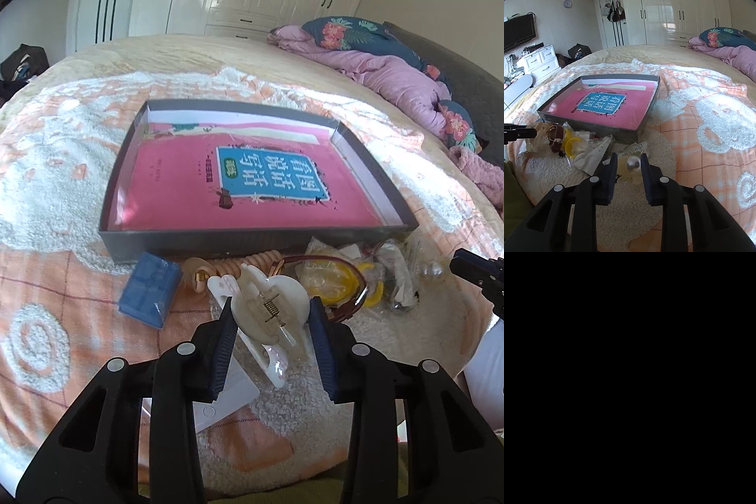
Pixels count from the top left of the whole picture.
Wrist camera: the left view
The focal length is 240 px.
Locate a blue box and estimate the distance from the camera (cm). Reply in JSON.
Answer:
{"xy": [150, 295], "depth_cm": 13.5}

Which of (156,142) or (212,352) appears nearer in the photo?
(212,352)

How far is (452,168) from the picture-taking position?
52.7 centimetres

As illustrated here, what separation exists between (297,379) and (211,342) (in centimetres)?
9.4

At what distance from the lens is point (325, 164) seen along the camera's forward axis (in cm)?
30.2

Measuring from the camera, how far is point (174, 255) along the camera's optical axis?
169mm

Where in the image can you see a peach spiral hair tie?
(234,266)

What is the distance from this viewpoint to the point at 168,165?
233mm

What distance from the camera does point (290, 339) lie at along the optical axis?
0.336 feet

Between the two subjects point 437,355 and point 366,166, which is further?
point 366,166

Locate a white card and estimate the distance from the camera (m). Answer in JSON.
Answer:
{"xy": [226, 399], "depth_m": 0.115}

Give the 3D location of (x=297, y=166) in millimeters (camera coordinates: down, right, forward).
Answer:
(-104, 55, 276)

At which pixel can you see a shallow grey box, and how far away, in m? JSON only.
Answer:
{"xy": [257, 235], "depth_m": 0.167}

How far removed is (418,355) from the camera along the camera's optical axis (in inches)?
6.53

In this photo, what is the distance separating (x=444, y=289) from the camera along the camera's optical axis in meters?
0.215

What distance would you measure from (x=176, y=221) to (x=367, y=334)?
0.614 feet

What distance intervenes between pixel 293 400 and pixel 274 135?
0.322 metres

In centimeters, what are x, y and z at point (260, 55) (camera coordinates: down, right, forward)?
(-85.5, 1.6, 78.0)

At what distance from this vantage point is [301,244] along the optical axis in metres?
0.190

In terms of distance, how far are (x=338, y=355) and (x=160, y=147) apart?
0.273 m

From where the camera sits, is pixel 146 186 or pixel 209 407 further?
pixel 146 186
